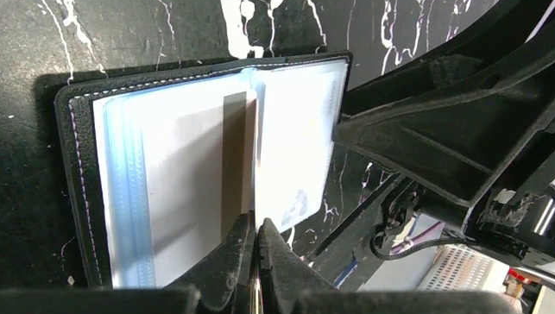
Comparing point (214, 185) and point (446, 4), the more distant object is point (446, 4).
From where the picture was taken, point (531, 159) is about 7.3 inches away.
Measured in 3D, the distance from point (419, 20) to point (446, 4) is 2.2 inches.
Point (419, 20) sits 11.5 inches from the camera.
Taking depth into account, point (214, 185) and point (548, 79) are 5.7 inches apart.
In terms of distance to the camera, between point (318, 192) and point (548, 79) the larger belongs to point (318, 192).
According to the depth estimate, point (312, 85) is 7.2 inches from the camera.
